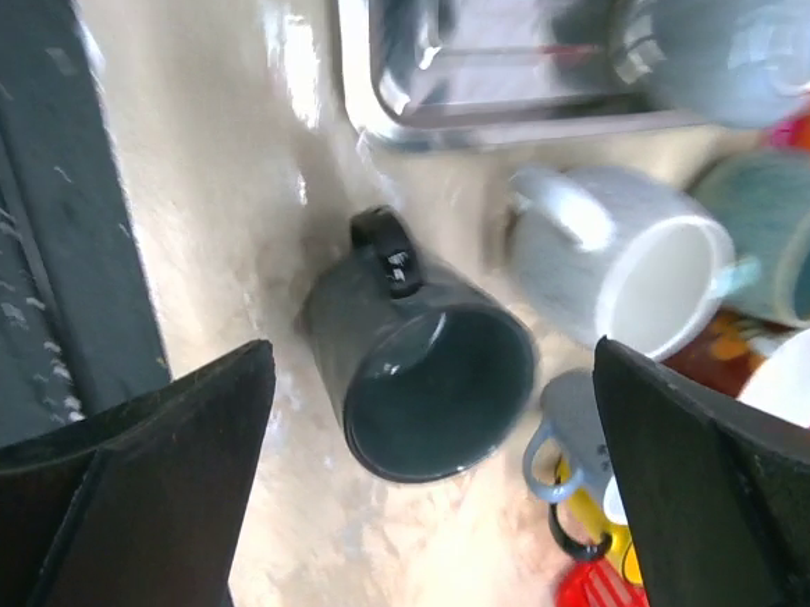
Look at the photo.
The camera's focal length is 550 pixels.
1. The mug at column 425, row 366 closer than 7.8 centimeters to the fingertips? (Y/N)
N.
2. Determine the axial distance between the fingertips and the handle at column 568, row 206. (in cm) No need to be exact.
Approximately 9 centimeters.
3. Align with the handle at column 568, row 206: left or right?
Right.
